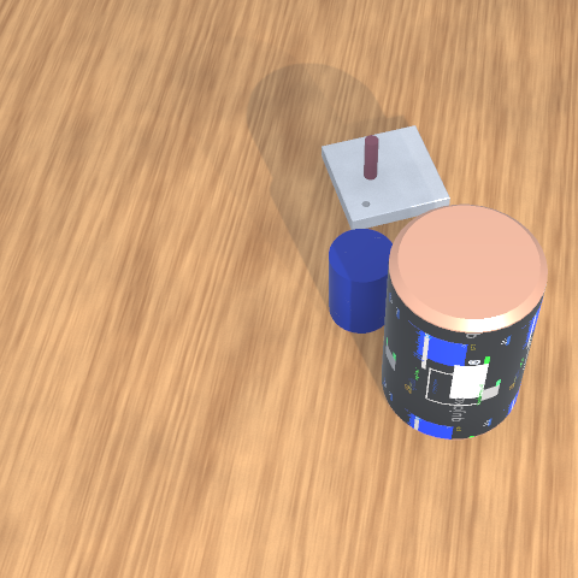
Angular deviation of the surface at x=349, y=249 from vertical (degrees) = 90
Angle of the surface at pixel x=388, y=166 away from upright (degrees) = 90
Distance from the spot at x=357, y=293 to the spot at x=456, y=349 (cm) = 9.7
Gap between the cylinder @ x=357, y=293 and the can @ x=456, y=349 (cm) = 1.4
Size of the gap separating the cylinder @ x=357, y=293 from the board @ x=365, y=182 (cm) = 3.6
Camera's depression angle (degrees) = 54
